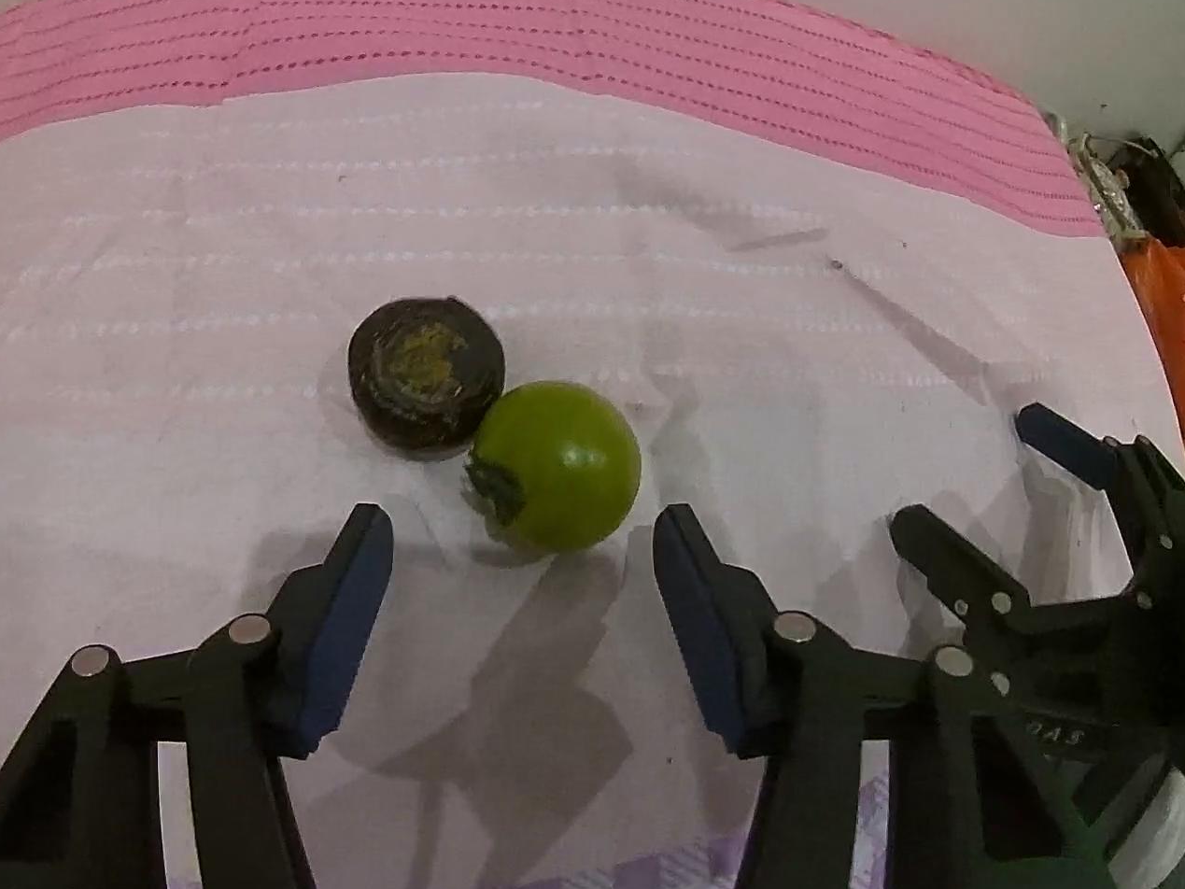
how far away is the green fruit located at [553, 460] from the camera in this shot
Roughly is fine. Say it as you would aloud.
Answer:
Four inches.
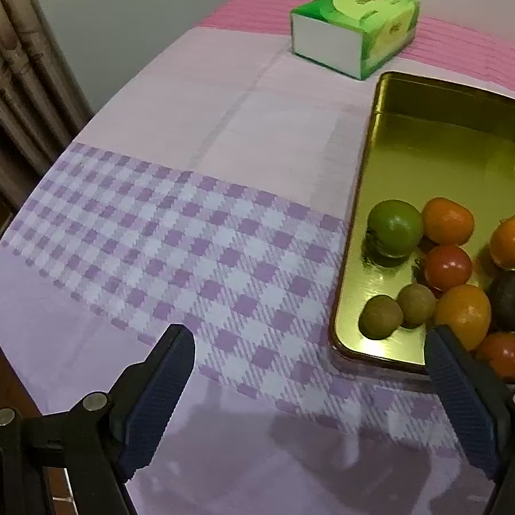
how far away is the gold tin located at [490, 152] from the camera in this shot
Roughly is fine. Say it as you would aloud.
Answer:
Eleven inches.
